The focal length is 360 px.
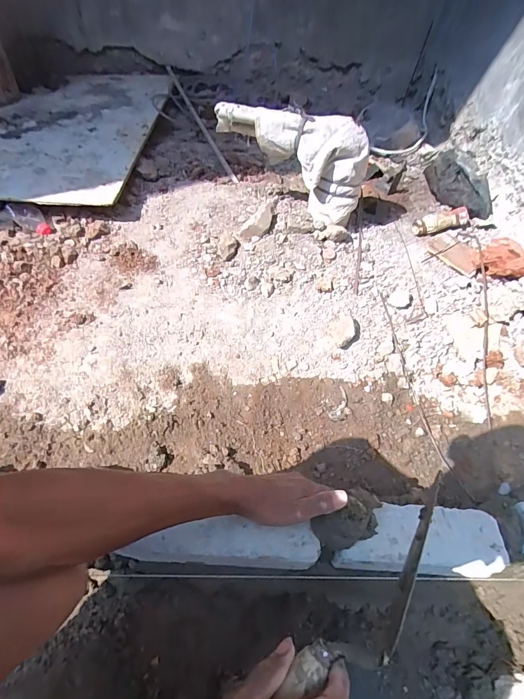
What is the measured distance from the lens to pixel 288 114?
0.79 meters

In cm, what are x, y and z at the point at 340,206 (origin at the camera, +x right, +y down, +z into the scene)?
(19.6, -35.5, 90.1)

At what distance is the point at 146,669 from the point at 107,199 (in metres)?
0.92

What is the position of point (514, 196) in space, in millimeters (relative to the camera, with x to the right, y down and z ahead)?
(668, -404, 957)

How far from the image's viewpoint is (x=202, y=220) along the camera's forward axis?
0.96m

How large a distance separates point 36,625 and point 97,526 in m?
0.10

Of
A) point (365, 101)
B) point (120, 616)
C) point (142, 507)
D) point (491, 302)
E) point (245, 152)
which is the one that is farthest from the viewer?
point (365, 101)

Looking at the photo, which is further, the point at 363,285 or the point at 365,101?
the point at 365,101

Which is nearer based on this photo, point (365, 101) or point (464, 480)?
point (464, 480)

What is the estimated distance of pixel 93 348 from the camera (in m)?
0.74

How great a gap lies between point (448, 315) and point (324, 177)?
43.0cm

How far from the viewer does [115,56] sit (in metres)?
1.24

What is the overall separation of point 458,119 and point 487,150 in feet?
0.72

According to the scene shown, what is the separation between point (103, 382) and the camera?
0.71 metres

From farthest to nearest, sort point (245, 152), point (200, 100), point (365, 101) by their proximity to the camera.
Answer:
point (365, 101) → point (200, 100) → point (245, 152)

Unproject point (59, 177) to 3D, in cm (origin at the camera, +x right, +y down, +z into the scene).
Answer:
(-51.2, -43.5, 91.7)

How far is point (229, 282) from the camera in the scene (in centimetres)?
85.7

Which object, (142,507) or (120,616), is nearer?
(142,507)

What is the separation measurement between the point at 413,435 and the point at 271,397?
292mm

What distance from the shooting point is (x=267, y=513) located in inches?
15.91

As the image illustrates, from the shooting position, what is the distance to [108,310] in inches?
31.56

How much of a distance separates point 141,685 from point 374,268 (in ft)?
2.95

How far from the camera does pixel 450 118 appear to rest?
1299 mm
